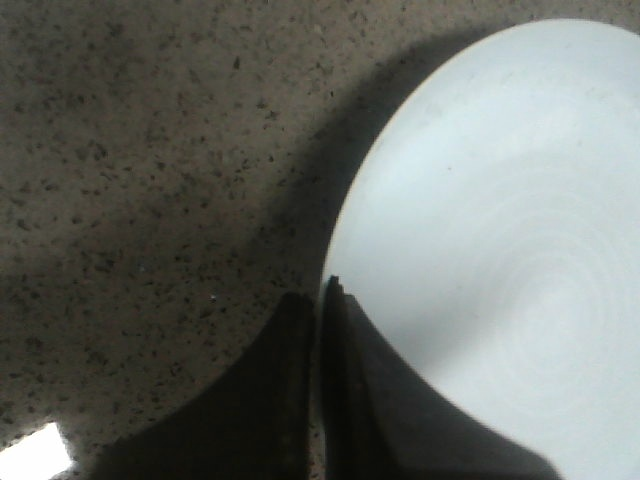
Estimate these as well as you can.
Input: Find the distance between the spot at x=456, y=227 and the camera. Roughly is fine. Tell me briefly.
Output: Its depth is about 16 cm.
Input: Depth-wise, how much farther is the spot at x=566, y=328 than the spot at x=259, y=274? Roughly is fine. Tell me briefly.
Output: Around 4 cm deeper.
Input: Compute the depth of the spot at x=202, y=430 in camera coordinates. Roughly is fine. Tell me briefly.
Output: It's about 6 cm away.
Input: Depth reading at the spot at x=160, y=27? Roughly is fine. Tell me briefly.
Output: 14 cm.
